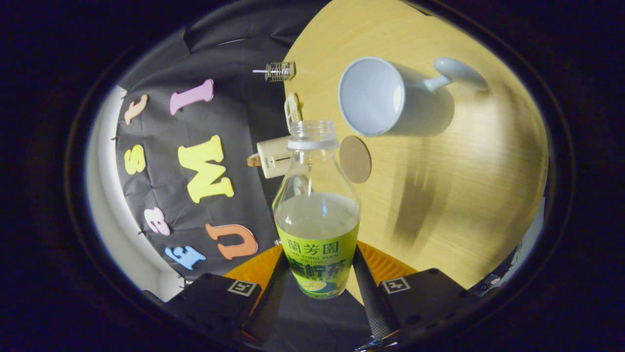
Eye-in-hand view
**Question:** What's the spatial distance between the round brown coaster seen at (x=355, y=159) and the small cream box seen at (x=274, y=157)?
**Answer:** 25.9 cm

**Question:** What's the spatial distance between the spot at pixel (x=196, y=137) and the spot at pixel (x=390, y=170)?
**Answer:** 82.9 cm

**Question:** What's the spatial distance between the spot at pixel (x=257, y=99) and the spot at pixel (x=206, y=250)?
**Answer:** 111.9 cm

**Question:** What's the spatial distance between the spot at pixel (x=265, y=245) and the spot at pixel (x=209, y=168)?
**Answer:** 62.4 cm

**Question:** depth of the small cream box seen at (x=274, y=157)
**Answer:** 46.5 cm

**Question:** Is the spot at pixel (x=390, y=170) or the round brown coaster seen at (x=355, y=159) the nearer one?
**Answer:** the spot at pixel (x=390, y=170)

